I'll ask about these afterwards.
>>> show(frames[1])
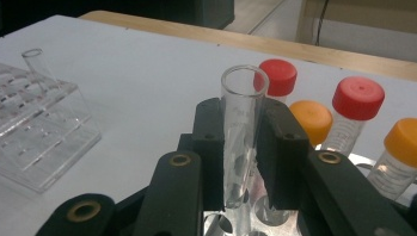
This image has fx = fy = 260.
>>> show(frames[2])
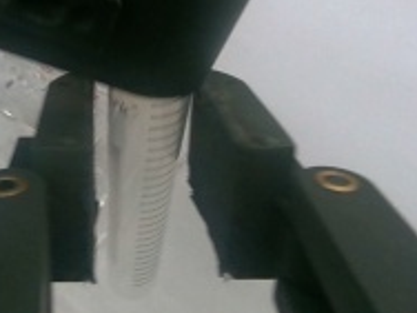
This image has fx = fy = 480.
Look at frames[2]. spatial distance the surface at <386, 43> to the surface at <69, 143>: 0.31 m
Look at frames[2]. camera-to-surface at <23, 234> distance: 0.06 m
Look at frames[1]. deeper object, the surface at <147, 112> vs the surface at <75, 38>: the surface at <75, 38>
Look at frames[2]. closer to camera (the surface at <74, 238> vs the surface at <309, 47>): the surface at <74, 238>
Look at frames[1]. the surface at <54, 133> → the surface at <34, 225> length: 0.08 m
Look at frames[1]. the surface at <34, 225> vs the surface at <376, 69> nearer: the surface at <34, 225>
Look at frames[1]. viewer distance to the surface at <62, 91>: 0.24 m
